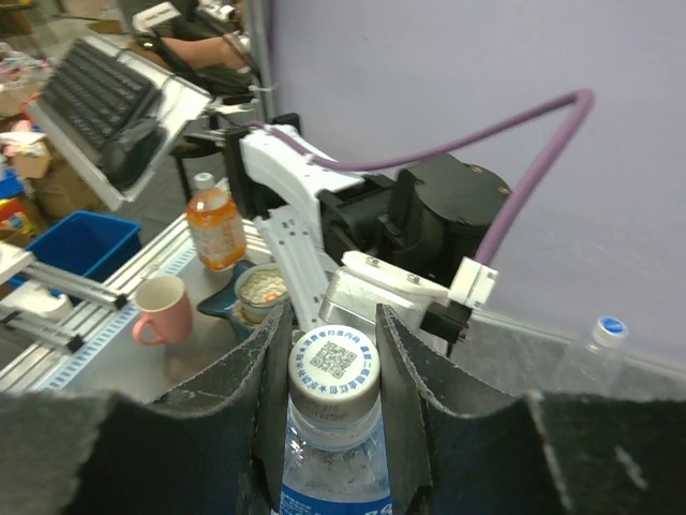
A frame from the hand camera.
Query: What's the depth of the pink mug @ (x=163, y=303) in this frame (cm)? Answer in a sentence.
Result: The depth of the pink mug @ (x=163, y=303) is 72.1 cm.
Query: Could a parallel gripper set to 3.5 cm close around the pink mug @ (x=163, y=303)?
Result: No
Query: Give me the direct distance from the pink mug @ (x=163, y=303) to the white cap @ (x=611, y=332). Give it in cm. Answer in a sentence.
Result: Taking depth into account, the pink mug @ (x=163, y=303) and the white cap @ (x=611, y=332) are 66.7 cm apart.
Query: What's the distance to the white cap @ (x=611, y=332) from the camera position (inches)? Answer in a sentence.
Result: In this image, the depth of the white cap @ (x=611, y=332) is roughly 19.2 in.
